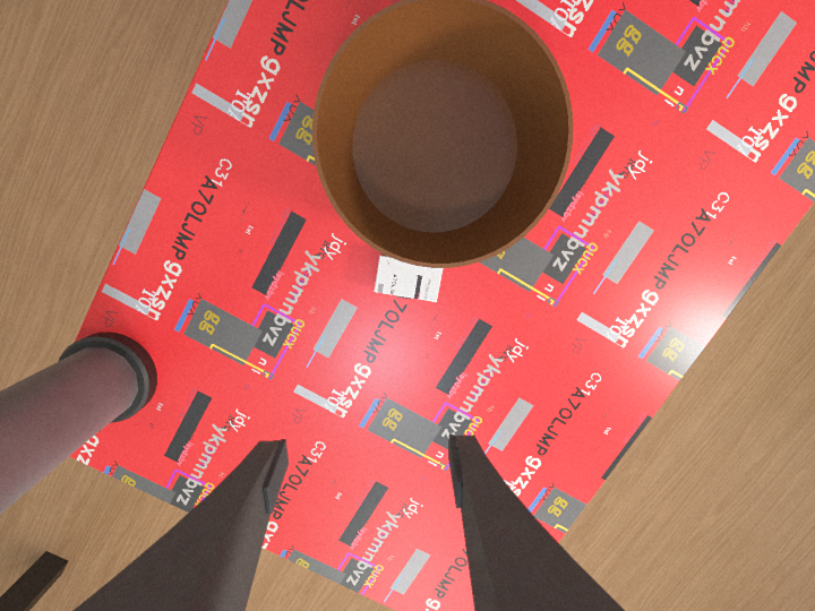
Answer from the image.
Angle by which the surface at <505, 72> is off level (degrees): 73
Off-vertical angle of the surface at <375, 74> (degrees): 20
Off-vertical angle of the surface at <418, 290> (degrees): 90
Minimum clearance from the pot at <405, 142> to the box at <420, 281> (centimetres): 1.7
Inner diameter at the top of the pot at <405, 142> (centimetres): 18.5
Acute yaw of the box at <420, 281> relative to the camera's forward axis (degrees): 77
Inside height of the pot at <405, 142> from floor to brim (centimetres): 8.7
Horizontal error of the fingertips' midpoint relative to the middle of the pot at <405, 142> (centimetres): 11.2
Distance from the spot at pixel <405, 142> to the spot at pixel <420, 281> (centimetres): 12.7
